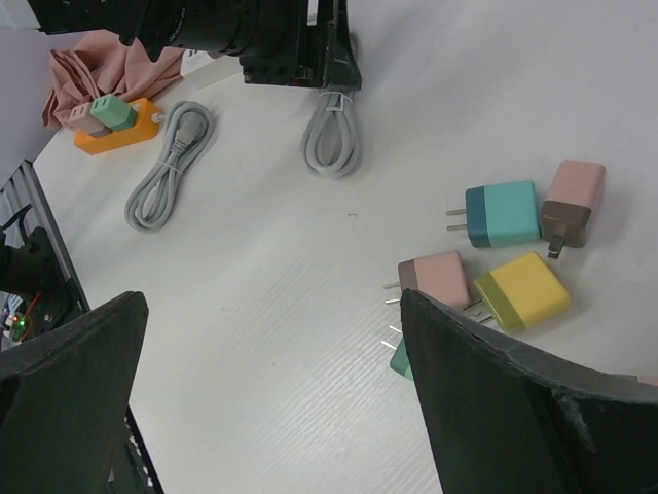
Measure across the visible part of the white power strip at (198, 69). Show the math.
Real size ≈ 6.8 cm
Edge pixels: (181, 66), (230, 75)
Apparent size = √((230 - 181)² + (75 - 66)²) = 50 px
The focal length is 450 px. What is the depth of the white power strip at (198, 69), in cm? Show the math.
Distance from the camera = focal length · real size / apparent size = 450 · 6.8 / 50 = 61.2 cm
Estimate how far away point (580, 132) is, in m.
0.325
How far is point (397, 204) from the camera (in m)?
0.386
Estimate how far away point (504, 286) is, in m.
0.291
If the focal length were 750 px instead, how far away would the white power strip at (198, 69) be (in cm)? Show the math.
Distance from the camera = focal length · real size / apparent size = 750 · 6.8 / 50 = 102.0 cm
